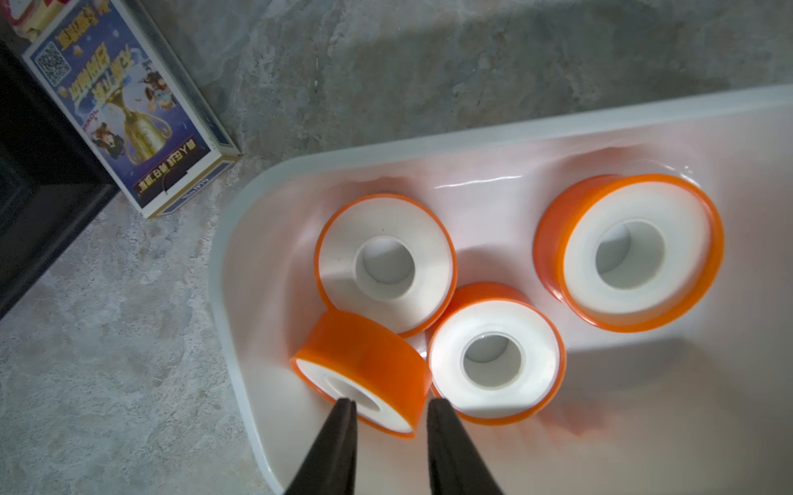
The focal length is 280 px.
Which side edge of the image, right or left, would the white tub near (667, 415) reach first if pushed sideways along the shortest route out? right
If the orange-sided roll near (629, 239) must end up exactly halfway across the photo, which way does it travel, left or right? left
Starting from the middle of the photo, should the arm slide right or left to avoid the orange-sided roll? left
